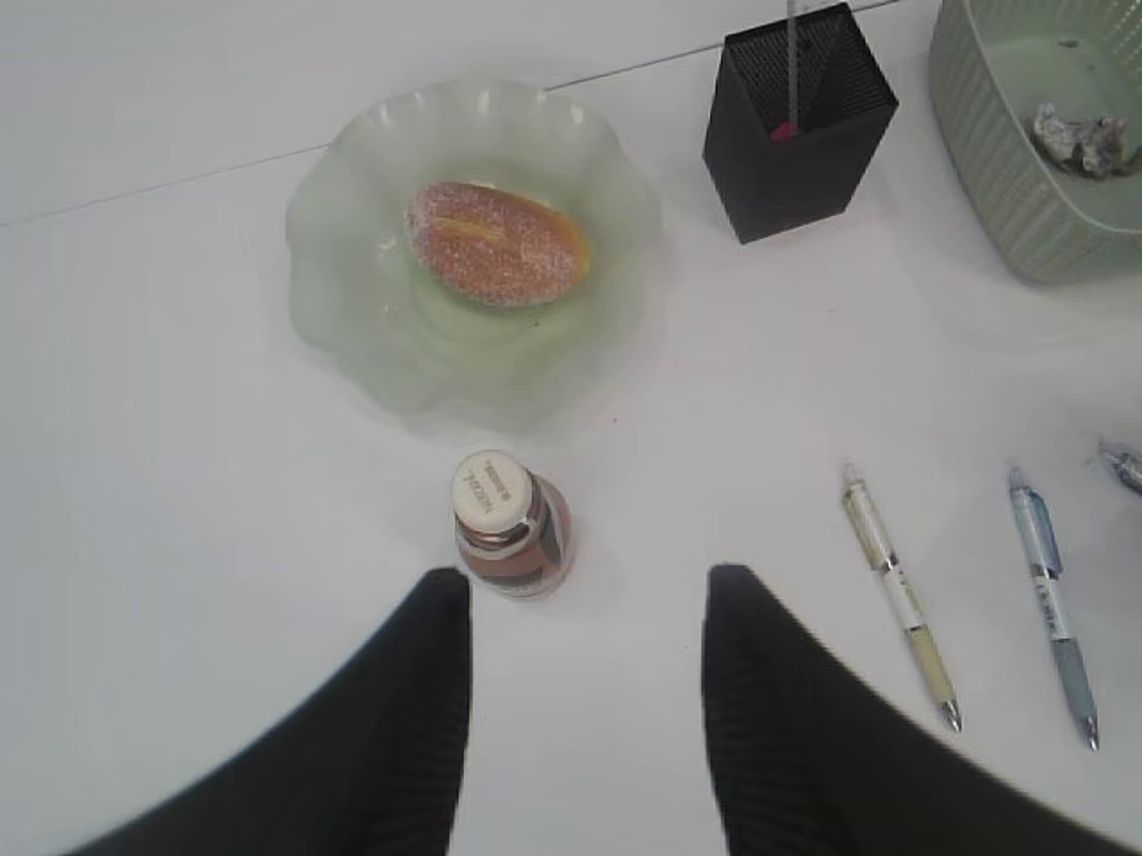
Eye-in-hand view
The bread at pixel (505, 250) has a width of 6.3 cm.
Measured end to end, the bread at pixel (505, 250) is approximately 10.8 cm.
